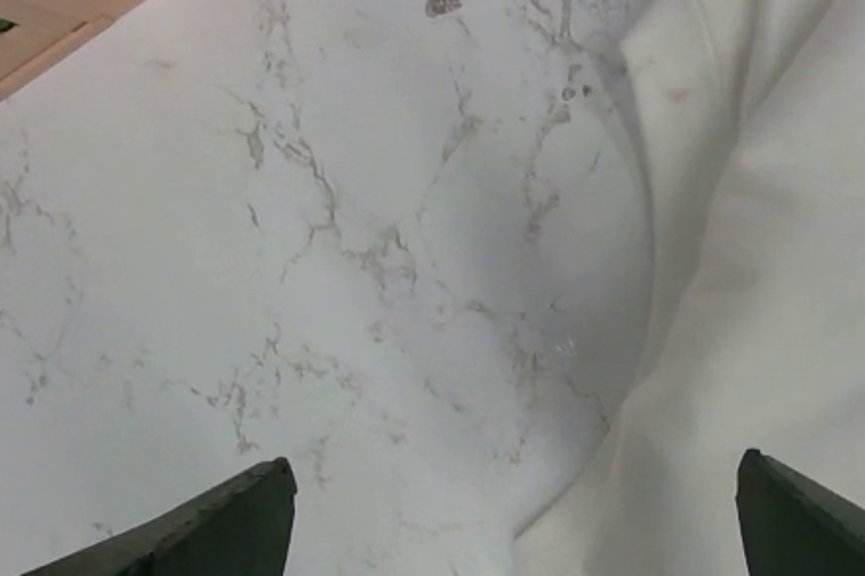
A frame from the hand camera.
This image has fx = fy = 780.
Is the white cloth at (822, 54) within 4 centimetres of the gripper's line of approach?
No.

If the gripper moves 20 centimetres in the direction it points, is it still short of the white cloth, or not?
No.

